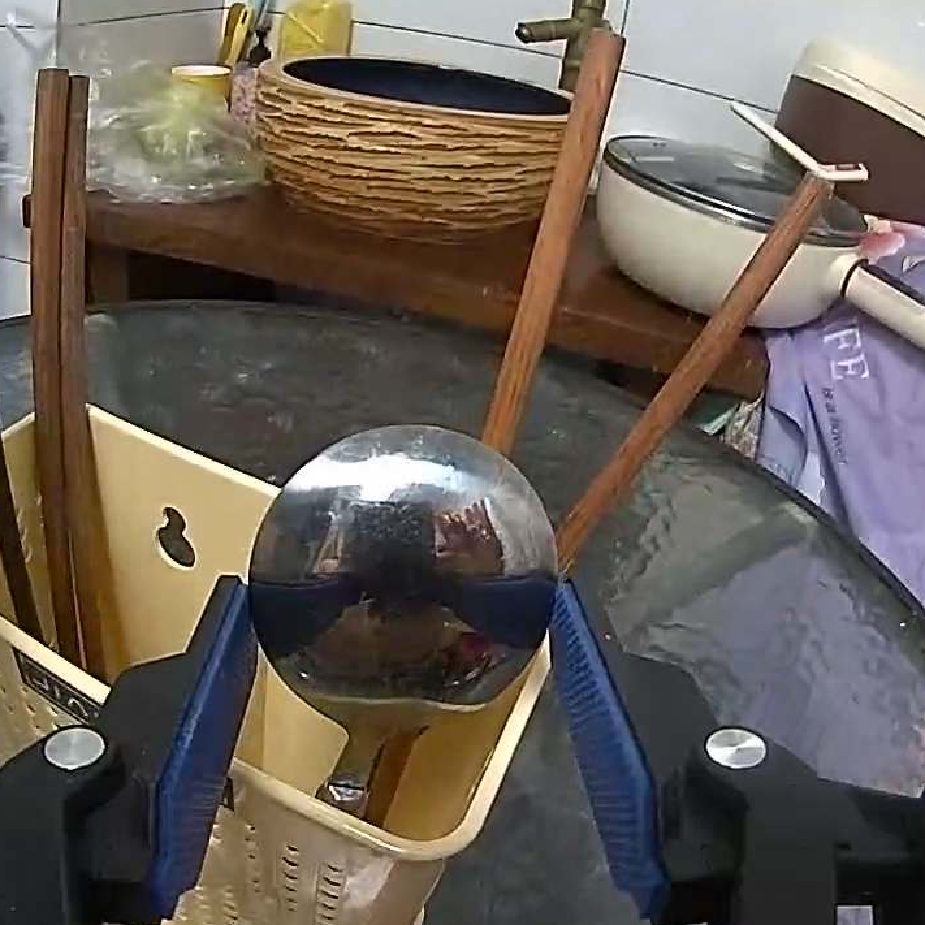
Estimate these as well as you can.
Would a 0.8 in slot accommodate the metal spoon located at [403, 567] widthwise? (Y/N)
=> N
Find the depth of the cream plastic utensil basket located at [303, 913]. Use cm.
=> About 14.8 cm.
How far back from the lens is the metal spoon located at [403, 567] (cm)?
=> Roughly 11.5 cm.
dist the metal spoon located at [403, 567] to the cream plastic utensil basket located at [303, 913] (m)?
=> Looks like 0.098 m.
